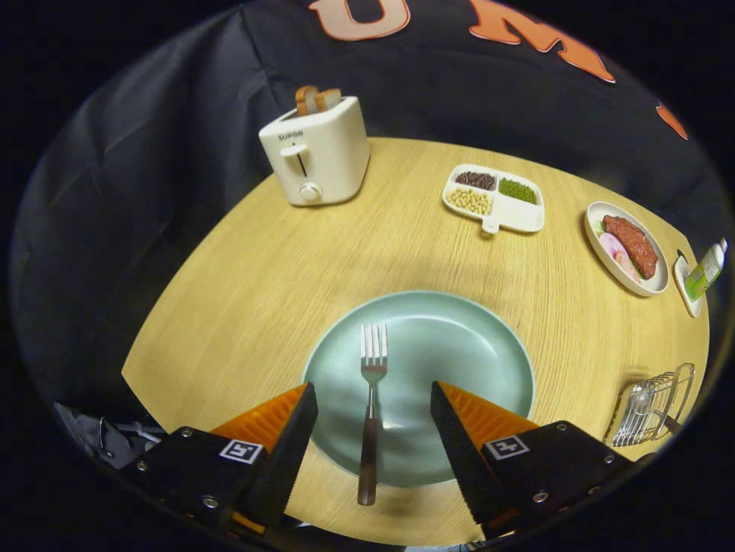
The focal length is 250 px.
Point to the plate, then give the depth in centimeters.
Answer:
[465, 345], 22.0 centimeters

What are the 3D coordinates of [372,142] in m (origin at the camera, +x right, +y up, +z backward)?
(0.011, 0.402, -0.571)

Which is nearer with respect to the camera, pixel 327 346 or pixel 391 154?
pixel 327 346

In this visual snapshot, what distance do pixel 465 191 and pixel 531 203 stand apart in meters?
0.114

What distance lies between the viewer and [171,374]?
247mm

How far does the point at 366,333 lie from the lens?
240 mm

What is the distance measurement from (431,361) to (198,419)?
29.1 centimetres

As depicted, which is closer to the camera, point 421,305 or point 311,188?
point 421,305

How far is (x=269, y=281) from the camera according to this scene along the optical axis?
31.7 cm

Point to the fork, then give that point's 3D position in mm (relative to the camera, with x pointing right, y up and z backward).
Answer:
(371,411), at (3, -126, -177)

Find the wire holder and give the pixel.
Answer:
(651, 409)

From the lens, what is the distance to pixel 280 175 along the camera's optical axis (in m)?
0.337

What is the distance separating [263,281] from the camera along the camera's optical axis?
1.044ft

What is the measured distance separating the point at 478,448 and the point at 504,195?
400 mm

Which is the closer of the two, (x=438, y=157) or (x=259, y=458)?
(x=259, y=458)

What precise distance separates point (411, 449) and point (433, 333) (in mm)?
131

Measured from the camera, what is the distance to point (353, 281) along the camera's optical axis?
0.298 metres

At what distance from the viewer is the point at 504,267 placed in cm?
27.7

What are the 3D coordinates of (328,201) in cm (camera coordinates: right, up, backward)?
(-6.2, 13.8, -38.4)

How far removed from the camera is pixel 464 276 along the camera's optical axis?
0.280 metres
